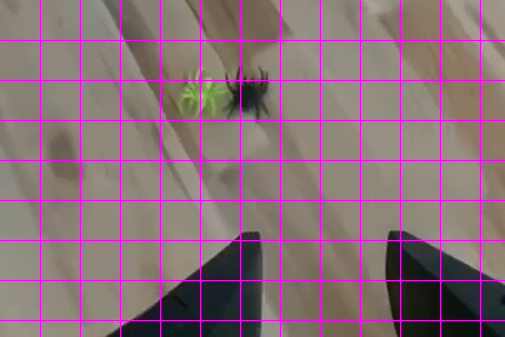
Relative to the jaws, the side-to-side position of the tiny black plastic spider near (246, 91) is 3 cm left.
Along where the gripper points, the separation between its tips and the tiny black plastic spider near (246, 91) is 18 cm.
